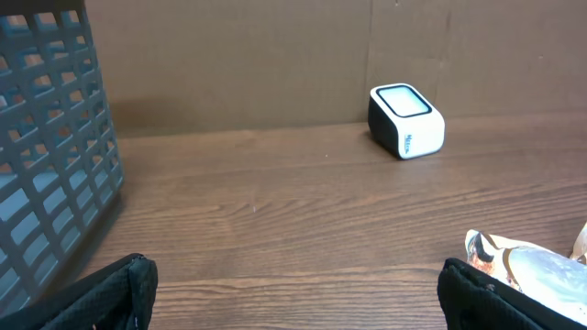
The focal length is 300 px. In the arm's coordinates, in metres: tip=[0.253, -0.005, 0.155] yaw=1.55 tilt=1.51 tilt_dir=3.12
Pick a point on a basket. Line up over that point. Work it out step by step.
Basket: at (60, 163)
Spot straight below the gripper: below the image
Offset right in the image ≈ -0.213 m
Offset up in the image ≈ 0.165 m
Image right, in the arm's axes = (cos(yaw), sin(yaw)) = (cos(1.55), sin(1.55)) = (0.021, 1.000)
Image up, in the arm's axes = (-sin(yaw), cos(yaw)) = (-1.000, 0.021)
Move = offset right * image right + offset up * image up = -0.213 * (0.021, 1.000) + 0.165 * (-1.000, 0.021) = (-0.169, -0.210) m
Goal = tip + move = (0.253, -0.005) + (-0.169, -0.210) = (0.084, -0.215) m
Length of the move = sqrt((-0.169)^2 + (-0.210)^2) = 0.270 m
Lined up to begin with (within 0.02 m)? 0.270 >= 0.02, so no
